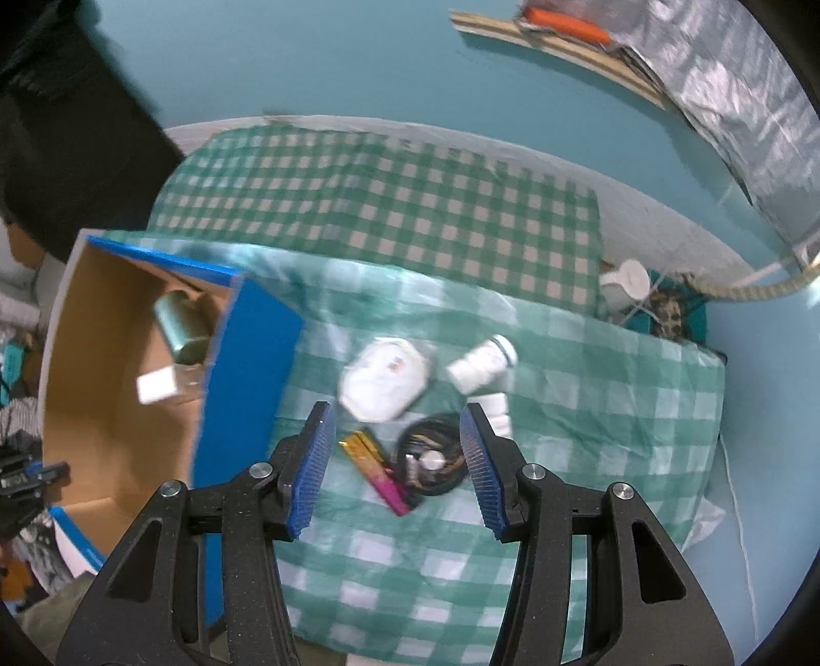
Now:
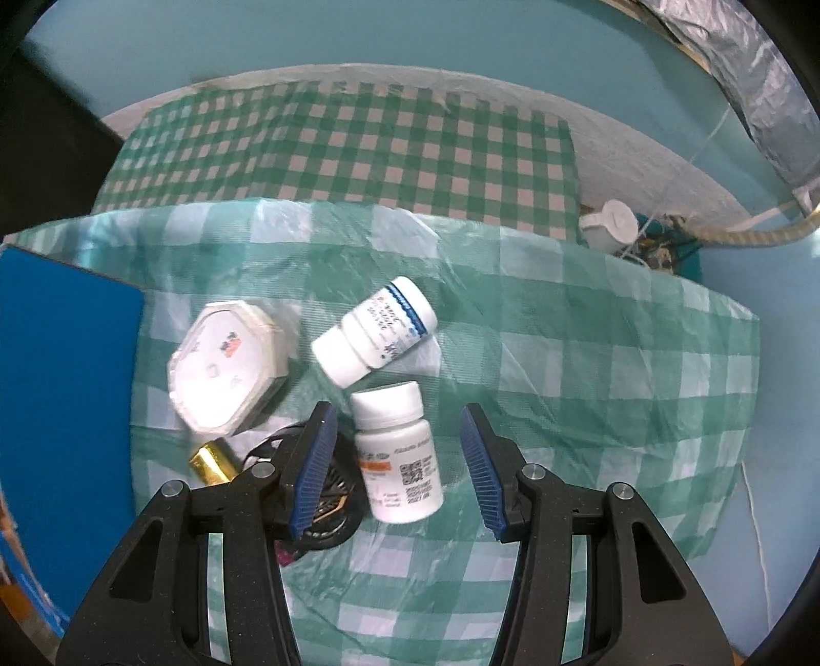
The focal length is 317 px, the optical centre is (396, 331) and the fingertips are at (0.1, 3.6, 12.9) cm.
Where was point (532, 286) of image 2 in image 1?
[565, 343]
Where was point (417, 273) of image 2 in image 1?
[503, 332]
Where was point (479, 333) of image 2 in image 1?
[534, 369]
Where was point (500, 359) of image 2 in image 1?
[544, 385]
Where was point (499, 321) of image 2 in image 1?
[545, 363]
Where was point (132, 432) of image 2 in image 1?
[276, 422]
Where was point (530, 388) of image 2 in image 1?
[560, 402]
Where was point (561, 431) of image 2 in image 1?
[576, 429]
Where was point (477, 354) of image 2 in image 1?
[532, 380]
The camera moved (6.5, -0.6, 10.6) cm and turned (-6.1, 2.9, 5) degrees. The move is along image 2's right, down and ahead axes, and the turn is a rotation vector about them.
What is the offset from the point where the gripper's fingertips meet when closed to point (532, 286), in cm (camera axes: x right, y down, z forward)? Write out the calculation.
Same point in image 1: (565, 343)
Lens distortion: too large to triangulate
Depth ~ 15.0 cm
Right of the camera ~ 6.9 cm
Down from the camera ~ -2.3 cm
From the fingertips = (right, down, depth) - fingertips = (6.9, -2.3, 15.0) - (0.1, 3.6, 12.9) = (6.8, -5.9, 2.1) cm
If I closed now, would that point be between the fingertips? no
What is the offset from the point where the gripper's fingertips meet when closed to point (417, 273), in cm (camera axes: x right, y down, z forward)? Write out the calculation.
Same point in image 1: (503, 332)
Lens distortion: too large to triangulate
Depth ~ 15.2 cm
Right of the camera = (x - centre x) * depth / focal length = (417 - 396) * 15.2 / 317 = 1.0 cm
Down from the camera = (y - centre y) * depth / focal length = (273 - 331) * 15.2 / 317 = -2.8 cm
From the fingertips = (right, down, depth) - fingertips = (1.0, -2.8, 15.2) - (0.1, 3.6, 12.9) = (0.9, -6.4, 2.3) cm
If I closed now, would that point be between the fingertips? no
